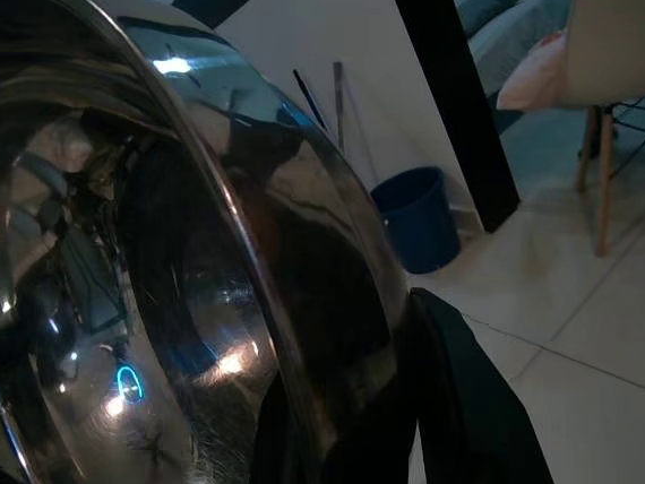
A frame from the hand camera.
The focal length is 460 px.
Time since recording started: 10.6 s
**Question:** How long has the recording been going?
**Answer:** The recording has been going for 10.6 seconds.

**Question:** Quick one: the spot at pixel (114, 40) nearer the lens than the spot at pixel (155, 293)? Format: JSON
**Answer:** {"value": true}

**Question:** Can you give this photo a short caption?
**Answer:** Shiny metal bowl above a tiled floor

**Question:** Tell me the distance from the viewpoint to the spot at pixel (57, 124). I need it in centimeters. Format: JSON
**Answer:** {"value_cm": 15.0}

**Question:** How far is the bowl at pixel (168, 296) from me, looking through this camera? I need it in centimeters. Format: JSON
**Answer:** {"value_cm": 17.3}

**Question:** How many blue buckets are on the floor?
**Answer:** There is one blue bucket on the floor.

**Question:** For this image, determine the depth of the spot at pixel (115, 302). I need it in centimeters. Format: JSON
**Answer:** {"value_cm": 17.9}

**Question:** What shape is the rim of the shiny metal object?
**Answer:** The rim is curved and looks round.

